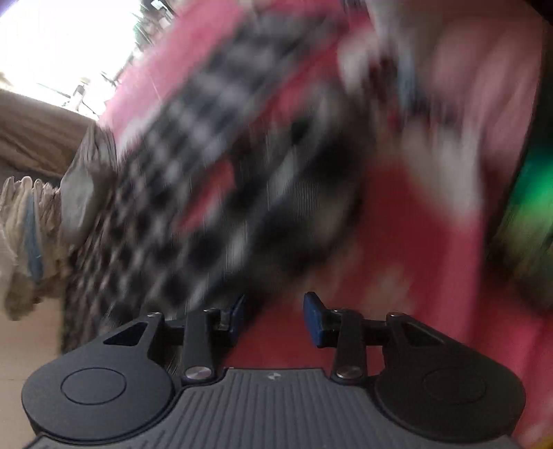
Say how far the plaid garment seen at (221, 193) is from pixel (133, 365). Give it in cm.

21.5 cm

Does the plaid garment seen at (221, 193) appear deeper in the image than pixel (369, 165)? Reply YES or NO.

YES

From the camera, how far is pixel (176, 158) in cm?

31.1 cm

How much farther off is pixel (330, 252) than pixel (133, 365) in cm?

13.3 cm

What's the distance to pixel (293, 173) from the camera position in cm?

21.3 cm

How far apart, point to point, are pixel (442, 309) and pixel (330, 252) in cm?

9.1 cm

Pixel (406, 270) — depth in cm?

15.4 cm

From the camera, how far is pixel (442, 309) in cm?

13.7 cm

